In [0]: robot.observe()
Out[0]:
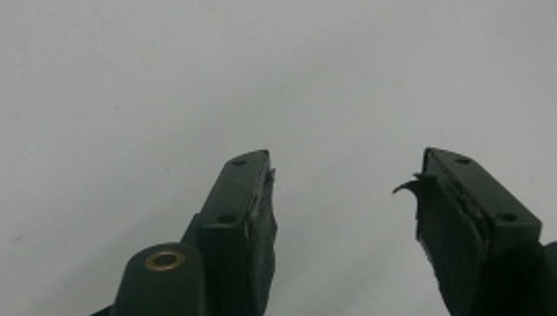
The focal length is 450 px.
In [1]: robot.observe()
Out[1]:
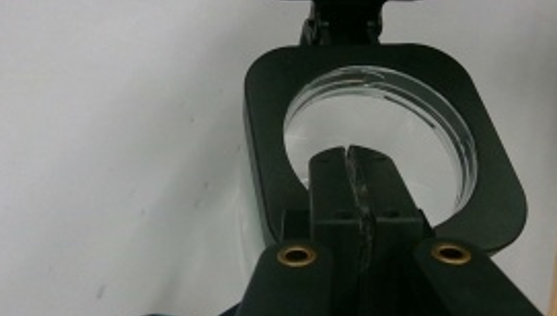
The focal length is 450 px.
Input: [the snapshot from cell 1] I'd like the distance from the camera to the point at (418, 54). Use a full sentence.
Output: Along the camera's viewing axis, the point at (418, 54) is 5.7 inches out.
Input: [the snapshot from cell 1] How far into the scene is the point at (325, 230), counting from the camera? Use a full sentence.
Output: The image puts the point at (325, 230) at a depth of 3.2 inches.
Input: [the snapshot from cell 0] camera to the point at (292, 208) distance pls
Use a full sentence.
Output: From where the picture was taken, the point at (292, 208) is about 6.6 inches away.
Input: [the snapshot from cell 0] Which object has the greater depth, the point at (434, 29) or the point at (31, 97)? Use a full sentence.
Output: Measured from the camera, the farther of the point at (434, 29) and the point at (31, 97) is the point at (434, 29).
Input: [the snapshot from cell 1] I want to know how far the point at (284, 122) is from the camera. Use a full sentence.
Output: The distance between the lens and the point at (284, 122) is 4.3 inches.
